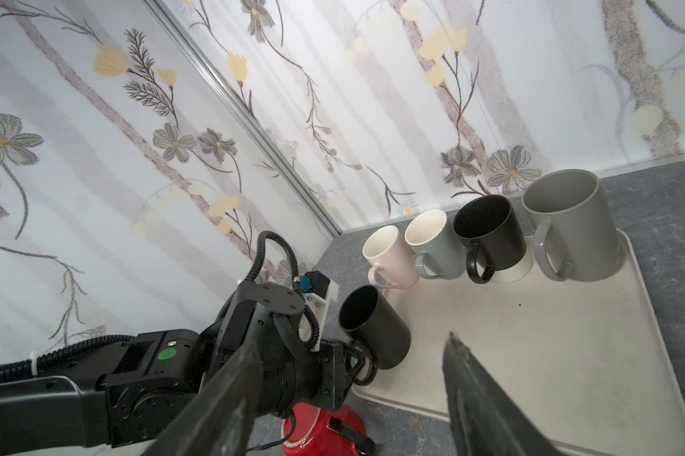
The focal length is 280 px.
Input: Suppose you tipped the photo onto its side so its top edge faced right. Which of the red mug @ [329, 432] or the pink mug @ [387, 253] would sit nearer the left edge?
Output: The red mug
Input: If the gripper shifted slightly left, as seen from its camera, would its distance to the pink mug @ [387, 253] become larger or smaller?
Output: Larger
